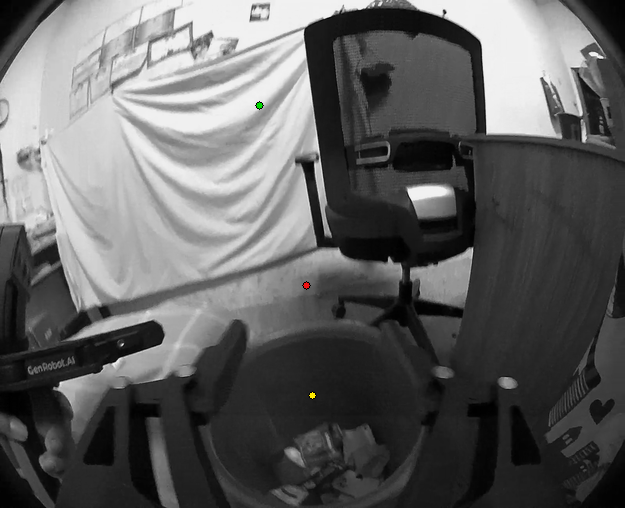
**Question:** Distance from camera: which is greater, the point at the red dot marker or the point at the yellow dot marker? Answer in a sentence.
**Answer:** The point at the red dot marker is further away.

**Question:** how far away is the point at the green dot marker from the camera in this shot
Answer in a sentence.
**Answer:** It's roughly 86.2 cm from the lens.

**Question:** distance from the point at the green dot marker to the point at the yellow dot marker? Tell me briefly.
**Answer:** ~104.9 cm

